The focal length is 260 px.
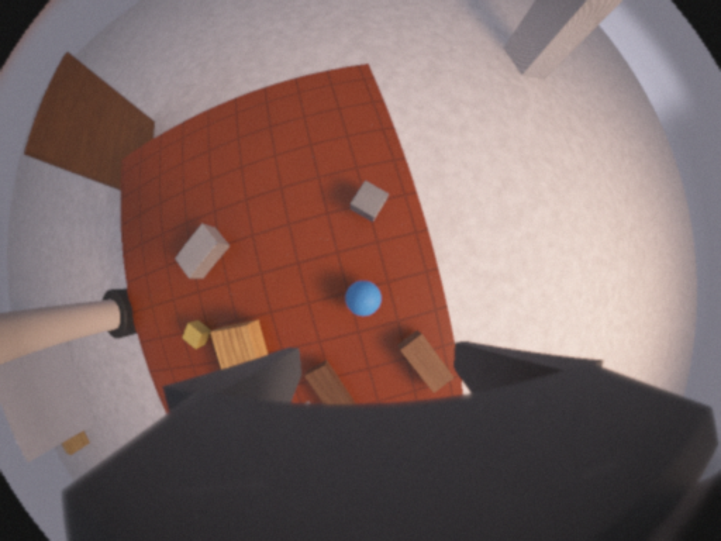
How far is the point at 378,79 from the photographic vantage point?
1.079 meters

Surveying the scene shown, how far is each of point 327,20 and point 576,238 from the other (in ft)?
6.712

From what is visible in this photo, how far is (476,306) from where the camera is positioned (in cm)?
107.6

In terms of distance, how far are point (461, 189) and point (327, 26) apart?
4.404 feet

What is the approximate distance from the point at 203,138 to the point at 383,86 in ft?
3.656

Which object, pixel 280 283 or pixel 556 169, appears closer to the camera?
pixel 280 283

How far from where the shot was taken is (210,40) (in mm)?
1053

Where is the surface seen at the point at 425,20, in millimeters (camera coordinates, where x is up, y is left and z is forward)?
(1691, -443, 1099)

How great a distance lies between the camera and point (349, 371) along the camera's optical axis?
1.079ft

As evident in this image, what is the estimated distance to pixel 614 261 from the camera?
3.658 feet

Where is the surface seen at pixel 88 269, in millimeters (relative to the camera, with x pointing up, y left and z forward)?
(5, 1819, 1008)

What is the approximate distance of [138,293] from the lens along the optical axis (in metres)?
0.319

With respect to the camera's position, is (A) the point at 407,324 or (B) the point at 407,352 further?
(A) the point at 407,324

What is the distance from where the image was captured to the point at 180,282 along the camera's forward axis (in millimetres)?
323

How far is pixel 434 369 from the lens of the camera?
30.7cm

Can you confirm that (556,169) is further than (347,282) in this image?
Yes

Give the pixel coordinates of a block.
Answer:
(425, 361)

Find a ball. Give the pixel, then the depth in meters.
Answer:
(362, 297), 0.288 meters

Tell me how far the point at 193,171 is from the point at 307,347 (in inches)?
12.79
